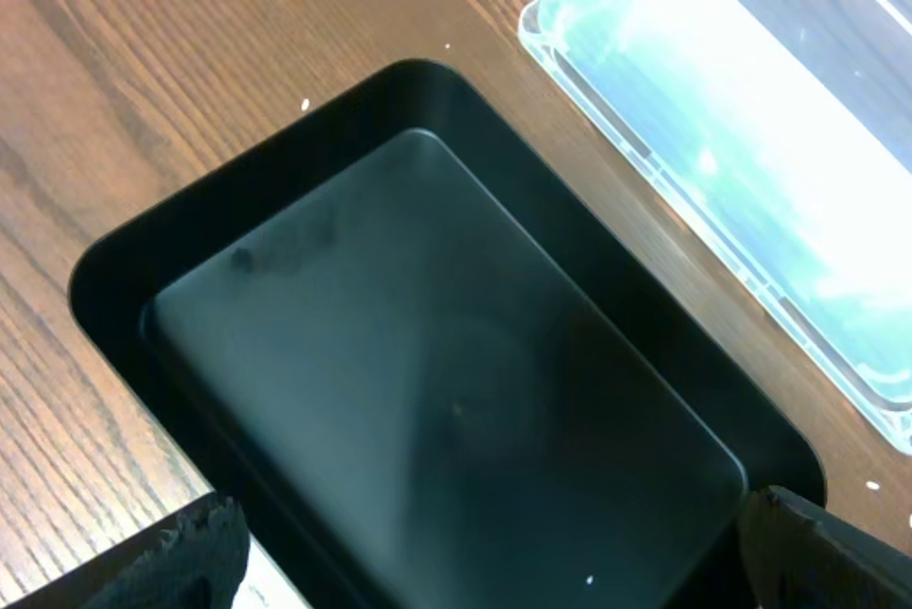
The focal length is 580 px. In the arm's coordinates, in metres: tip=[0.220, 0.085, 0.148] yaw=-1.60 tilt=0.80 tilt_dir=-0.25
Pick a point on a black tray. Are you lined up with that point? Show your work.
Black tray: at (411, 360)
Spot straight below the gripper: (404, 511)
Error right in the picture ≈ 0.000 m
Error up in the picture ≈ 0.065 m
Picture right, in the arm's axes = (cos(yaw), sin(yaw)) = (cos(-1.60), sin(-1.60)) = (-0.029, -1.000)
Picture up, in the arm's axes = (-sin(yaw), cos(yaw)) = (1.000, -0.029)
Move = error right × picture right + error up × picture up = 0.000 × (-0.029, -1.000) + 0.065 × (1.000, -0.029) = (0.065, -0.002) m
Goal = tip + move = (0.220, 0.085) + (0.065, -0.002) = (0.285, 0.083) m
Length of the move = √(0.065² + (-0.002)²) = 0.065 m
Lined up (within 0.02 m)? 0.065 ≥ 0.02, so no
